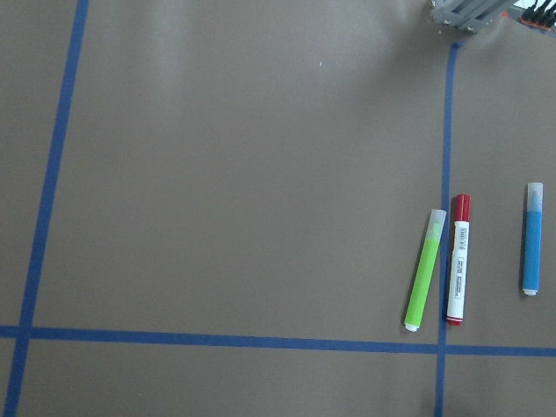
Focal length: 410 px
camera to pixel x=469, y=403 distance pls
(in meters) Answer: about 0.440 m
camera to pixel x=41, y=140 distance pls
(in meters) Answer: about 0.358 m
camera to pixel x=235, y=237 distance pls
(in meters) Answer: about 0.393 m
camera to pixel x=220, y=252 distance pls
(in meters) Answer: about 0.387 m
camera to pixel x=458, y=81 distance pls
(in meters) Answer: about 0.483 m
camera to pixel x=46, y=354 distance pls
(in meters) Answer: about 0.341 m
